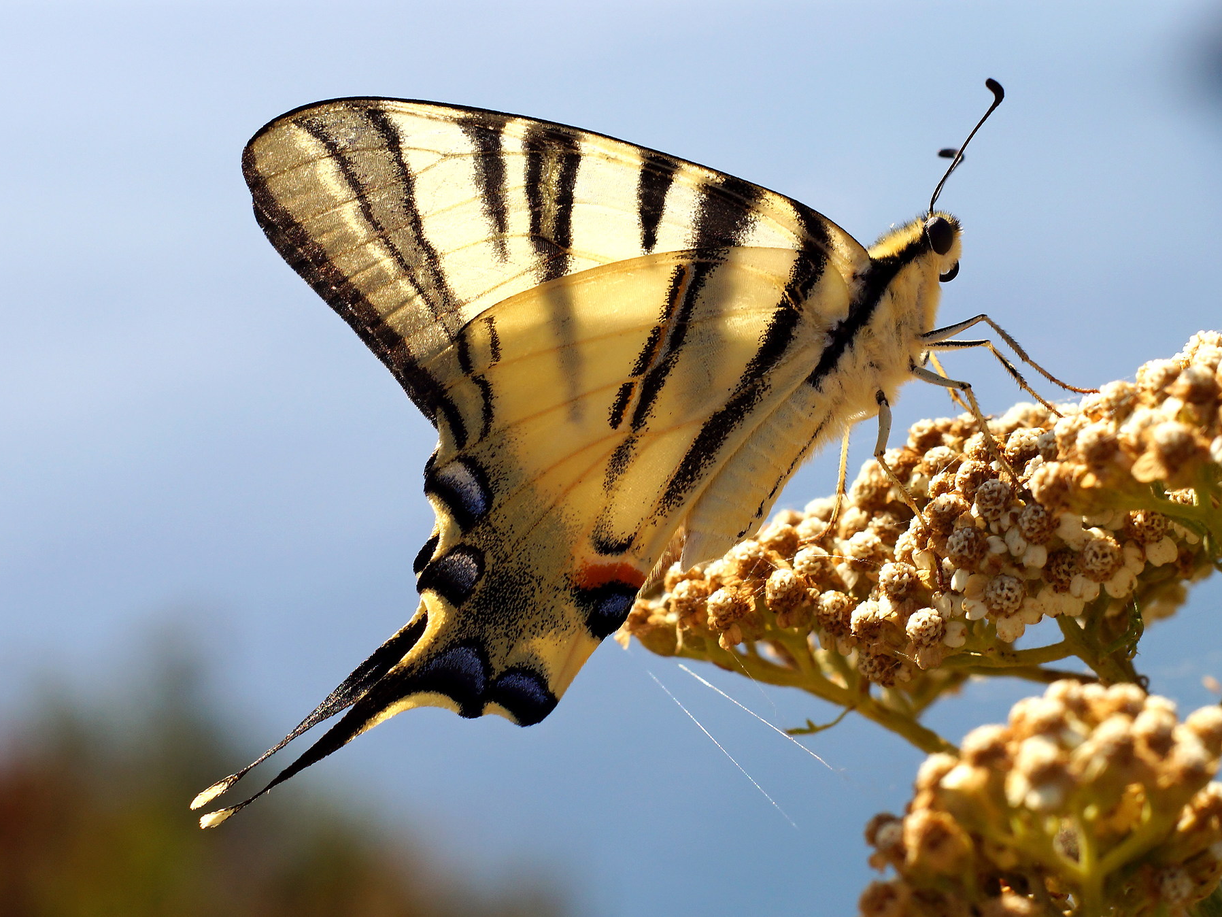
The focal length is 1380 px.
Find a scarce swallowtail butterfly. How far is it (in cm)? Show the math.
Position in the image: (579, 367)
Endpoints: (193, 805), (1003, 93)
Size in pixels = sqrt((1003 - 193)^2 + (805 - 93)^2) = 1078 px
Physical size: about 6.7 cm
Depth = focal length * physical size / size in pixels = 1380 * 6.7 / 1078 = 8.6 cm
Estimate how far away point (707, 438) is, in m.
0.089
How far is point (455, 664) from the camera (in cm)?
8.5
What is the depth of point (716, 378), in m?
0.088
